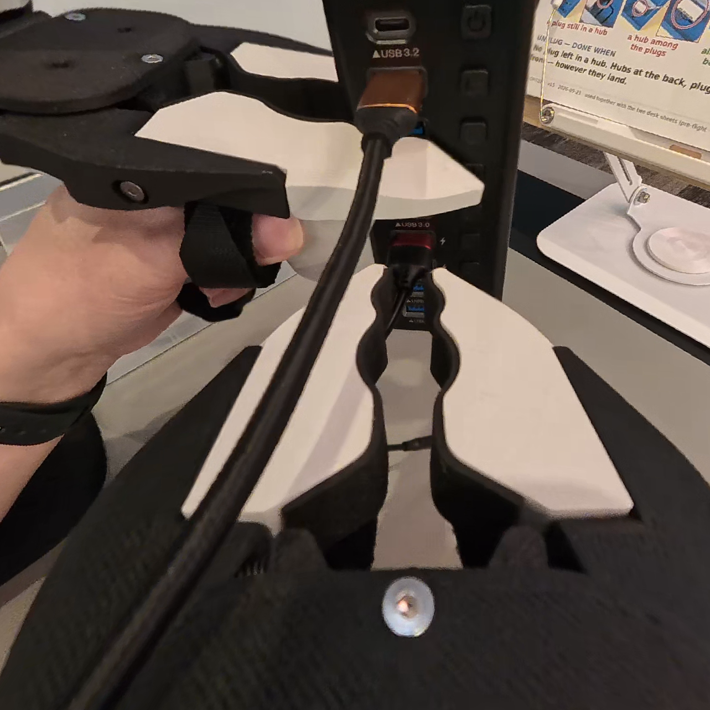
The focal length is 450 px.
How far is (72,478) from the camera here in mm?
340

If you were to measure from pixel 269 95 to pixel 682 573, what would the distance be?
6.26 inches

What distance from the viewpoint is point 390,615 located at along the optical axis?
5.5 centimetres

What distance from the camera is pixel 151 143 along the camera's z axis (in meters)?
0.11

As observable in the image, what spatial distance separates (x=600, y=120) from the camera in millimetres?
265

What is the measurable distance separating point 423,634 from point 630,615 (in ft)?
0.07

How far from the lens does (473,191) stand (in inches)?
4.69

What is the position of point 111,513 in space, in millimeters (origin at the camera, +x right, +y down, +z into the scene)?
(-33, 21, 73)

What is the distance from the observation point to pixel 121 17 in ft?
0.49

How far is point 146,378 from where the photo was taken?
0.40 metres

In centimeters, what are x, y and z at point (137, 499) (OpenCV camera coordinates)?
(-3.1, 2.0, 7.4)

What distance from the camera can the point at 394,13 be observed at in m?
0.10

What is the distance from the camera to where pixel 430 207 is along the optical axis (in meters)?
0.12

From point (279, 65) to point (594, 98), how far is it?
9.54 inches

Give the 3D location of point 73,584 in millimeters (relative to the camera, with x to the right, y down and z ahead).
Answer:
(-34, 27, 66)

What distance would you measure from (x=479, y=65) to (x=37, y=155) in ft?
0.36
